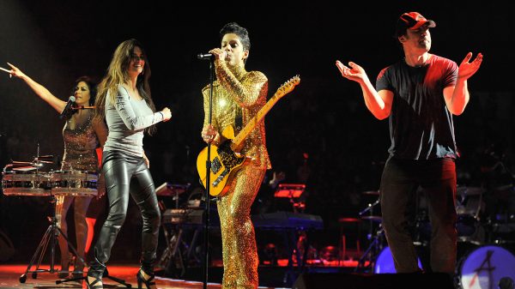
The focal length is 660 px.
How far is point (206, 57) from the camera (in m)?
4.602
